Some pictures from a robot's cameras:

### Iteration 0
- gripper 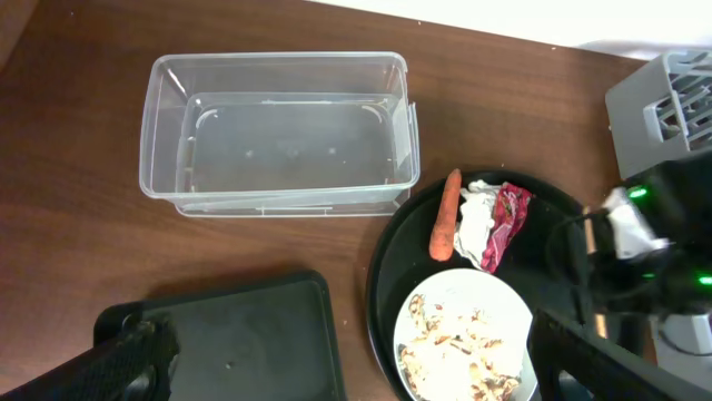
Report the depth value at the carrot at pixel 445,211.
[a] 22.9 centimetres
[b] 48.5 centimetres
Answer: b
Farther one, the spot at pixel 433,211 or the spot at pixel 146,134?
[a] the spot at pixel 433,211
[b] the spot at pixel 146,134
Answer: a
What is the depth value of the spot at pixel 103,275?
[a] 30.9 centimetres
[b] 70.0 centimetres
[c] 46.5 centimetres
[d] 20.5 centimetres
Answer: c

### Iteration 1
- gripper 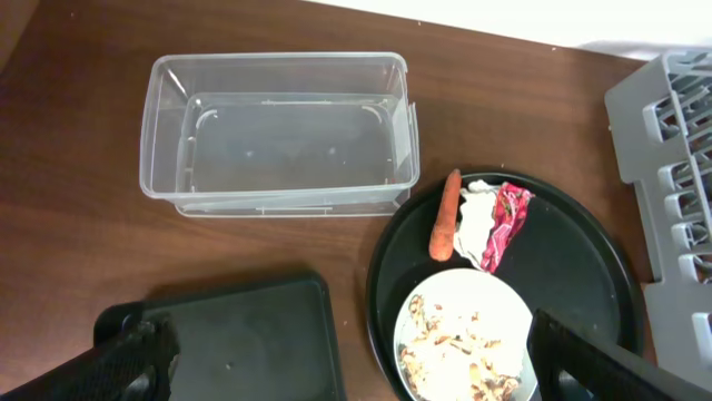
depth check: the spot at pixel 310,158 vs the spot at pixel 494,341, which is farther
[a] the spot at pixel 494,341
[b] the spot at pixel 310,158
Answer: b
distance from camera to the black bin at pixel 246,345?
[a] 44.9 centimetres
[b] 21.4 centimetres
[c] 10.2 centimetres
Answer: a
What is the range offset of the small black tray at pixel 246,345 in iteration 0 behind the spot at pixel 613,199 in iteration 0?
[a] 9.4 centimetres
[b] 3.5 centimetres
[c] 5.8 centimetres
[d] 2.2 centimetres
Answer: a
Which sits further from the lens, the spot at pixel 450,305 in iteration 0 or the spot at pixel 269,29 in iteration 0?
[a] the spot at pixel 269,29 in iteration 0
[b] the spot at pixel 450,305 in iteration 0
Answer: a
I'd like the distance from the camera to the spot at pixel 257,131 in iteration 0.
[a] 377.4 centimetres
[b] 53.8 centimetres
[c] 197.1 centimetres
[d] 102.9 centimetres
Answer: b
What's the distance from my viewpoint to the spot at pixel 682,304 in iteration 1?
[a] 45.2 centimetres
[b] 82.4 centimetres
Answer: a
